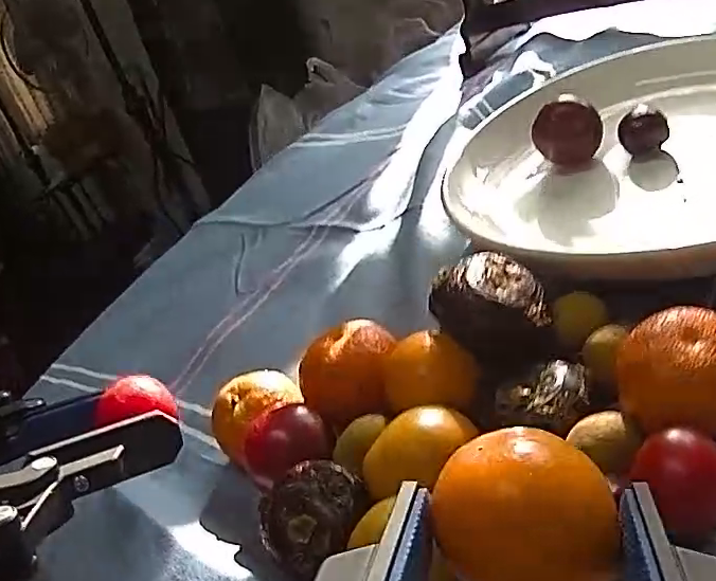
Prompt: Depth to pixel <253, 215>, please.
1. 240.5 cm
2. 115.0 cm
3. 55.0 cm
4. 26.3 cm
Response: 3

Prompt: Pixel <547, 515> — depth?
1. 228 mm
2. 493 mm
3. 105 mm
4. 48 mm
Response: 3

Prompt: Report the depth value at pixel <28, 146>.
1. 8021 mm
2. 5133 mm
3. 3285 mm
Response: 3

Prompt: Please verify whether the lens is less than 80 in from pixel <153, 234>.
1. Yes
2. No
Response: 2

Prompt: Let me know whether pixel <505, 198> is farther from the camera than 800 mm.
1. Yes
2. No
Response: 2

